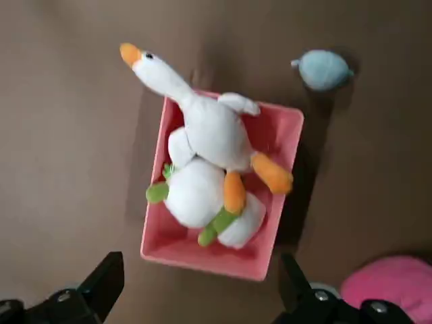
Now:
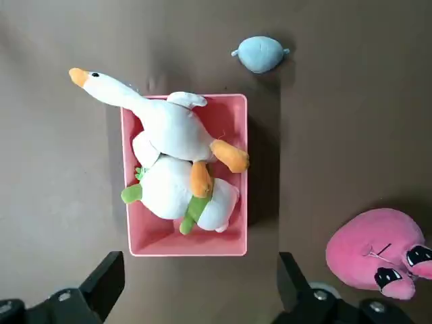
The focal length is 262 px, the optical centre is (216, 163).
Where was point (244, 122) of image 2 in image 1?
[294, 141]
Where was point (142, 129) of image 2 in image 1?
[182, 126]
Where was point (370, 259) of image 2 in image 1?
hidden
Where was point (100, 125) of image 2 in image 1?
[131, 108]
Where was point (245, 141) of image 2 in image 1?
[290, 161]
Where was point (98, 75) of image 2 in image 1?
[151, 56]
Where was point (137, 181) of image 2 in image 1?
[163, 180]
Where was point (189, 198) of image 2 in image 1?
[217, 210]
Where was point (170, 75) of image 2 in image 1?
[218, 73]
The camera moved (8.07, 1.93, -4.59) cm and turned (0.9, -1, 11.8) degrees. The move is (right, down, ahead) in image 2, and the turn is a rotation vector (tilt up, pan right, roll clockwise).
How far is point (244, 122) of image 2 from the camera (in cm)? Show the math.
Match in image 1: (294, 141)
Lens distortion: small
Corrected for the turn = (294, 141) rotated by (-0.9, 1, -11.8) degrees = (293, 129)
Shift in x = 293 - 244 = 49 px
Pixels from centre = 293 - 216 = 77 px
Depth = (focal length * move right - pixels from centre * move ahead) / shift = (262 * 8.07 - 77 * (-4.59)) / 49 = (2114.34 - (-353.43)) / 49 = 2467.77 / 49 = 50.4 cm
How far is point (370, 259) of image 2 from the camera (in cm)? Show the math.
Match in image 1: hidden, so can't triangulate
Estimated depth: about 49.2 cm
